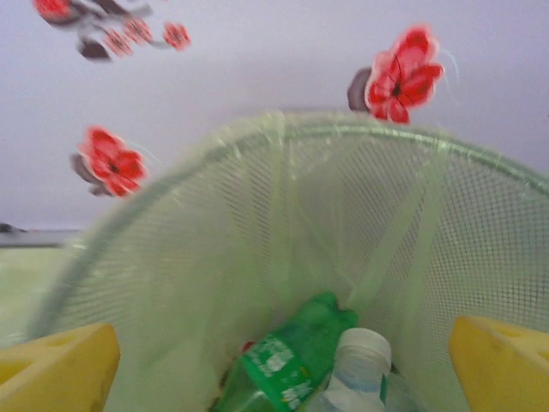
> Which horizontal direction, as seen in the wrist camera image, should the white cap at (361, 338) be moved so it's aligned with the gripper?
left
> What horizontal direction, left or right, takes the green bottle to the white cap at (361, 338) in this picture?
right
